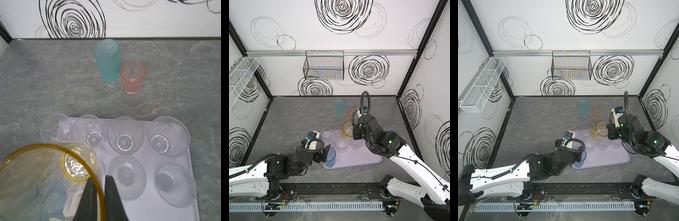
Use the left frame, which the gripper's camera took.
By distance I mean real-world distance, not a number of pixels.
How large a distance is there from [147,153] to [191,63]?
33.4 cm

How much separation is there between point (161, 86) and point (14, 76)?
626 millimetres

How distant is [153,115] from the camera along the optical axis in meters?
0.406

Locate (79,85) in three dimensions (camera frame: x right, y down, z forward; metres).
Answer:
(-0.122, -0.091, 0.484)

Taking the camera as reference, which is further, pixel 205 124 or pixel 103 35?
pixel 103 35

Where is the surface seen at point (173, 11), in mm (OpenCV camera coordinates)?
(222, -331, 475)

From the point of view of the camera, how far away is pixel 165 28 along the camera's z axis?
526mm

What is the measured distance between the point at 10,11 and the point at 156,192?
0.919 m

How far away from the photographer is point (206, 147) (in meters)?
0.356

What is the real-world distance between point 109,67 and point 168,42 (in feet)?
0.932

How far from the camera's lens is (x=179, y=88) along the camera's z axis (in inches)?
17.00

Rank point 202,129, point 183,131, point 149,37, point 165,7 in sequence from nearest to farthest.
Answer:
point 183,131 → point 202,129 → point 165,7 → point 149,37

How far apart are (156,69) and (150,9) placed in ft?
0.698

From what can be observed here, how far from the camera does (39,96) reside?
48.6 centimetres

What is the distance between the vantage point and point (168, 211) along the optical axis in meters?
0.307

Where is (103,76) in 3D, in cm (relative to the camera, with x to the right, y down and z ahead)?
(-2.6, -11.5, 45.6)

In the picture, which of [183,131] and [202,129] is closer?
[183,131]

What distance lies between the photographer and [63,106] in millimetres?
456

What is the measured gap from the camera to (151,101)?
0.425m

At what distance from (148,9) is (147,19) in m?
0.034

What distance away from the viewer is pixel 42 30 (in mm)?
636

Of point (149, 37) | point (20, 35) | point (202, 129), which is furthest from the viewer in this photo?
point (20, 35)

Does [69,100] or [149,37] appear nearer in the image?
[69,100]
